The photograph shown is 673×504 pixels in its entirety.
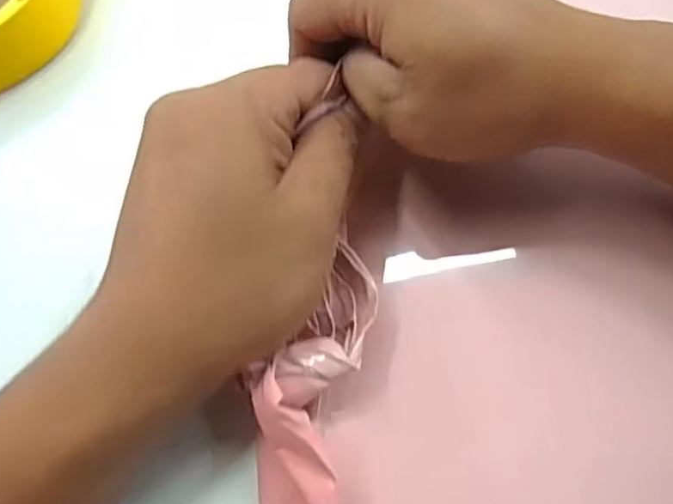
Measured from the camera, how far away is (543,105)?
17.9 cm

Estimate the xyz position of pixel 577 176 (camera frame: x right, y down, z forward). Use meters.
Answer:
(0.098, -0.031, 0.232)

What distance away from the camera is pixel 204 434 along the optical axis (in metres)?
0.229

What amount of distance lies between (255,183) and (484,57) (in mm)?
78

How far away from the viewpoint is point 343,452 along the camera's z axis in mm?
218

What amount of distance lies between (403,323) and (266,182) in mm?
81

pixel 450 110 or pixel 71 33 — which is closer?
pixel 450 110

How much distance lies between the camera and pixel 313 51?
0.209 meters

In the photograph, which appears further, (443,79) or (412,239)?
(412,239)

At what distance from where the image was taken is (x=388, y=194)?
0.247m

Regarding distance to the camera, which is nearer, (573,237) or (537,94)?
(537,94)

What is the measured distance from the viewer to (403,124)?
18.7 centimetres

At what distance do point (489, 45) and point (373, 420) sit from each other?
134 mm

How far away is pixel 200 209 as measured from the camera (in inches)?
6.77

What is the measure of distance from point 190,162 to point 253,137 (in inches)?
0.76

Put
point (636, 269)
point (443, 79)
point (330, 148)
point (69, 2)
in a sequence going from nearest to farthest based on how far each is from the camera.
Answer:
point (443, 79) < point (330, 148) < point (636, 269) < point (69, 2)

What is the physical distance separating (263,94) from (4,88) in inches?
8.40

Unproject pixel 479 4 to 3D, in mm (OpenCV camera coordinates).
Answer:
(45, -77, 175)

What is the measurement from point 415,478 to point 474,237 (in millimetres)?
89

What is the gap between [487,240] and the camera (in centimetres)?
23.7

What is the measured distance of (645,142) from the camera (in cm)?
18.0

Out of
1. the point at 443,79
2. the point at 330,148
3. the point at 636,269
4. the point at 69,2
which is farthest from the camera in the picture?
the point at 69,2

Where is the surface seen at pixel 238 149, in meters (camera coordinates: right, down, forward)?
(-0.028, -0.030, 0.176)
